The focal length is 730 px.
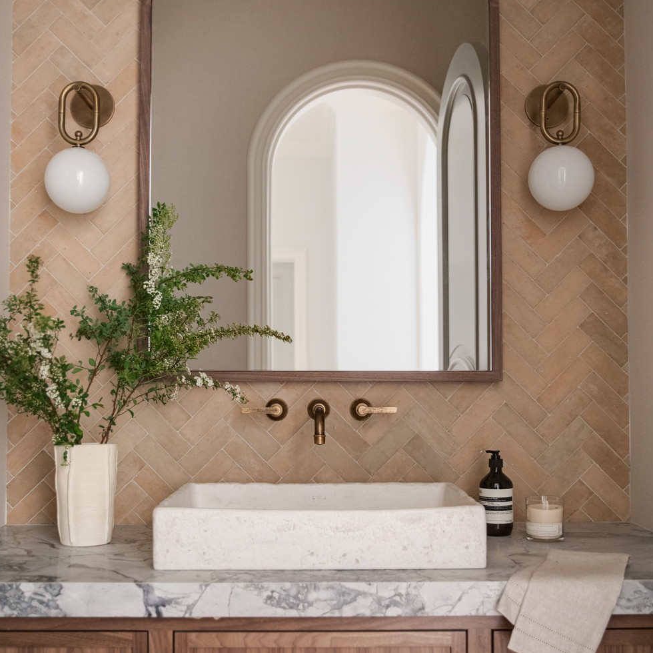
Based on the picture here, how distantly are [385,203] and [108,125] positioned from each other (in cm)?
74

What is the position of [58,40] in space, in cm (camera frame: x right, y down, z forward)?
(-69, -74, 186)

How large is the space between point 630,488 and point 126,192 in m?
1.47

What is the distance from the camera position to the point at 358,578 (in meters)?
1.31

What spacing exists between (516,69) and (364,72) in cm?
40

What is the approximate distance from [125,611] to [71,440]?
1.52 feet

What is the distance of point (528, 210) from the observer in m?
1.86

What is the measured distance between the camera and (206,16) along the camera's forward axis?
1.85 meters

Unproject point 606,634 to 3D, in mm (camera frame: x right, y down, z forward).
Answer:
(501, 551, 1306)

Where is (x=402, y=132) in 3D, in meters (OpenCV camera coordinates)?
(0.19, -0.49, 1.83)

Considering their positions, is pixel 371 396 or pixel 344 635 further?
pixel 371 396

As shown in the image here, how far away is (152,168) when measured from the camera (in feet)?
6.03

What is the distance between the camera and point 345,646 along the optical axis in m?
1.30

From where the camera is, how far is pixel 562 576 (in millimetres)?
1281

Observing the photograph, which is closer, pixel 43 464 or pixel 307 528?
pixel 307 528

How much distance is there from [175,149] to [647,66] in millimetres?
1169

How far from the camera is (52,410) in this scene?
1.59 metres

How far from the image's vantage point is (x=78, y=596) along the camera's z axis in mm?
1276

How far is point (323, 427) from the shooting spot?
168 cm

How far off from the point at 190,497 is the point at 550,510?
0.81 metres
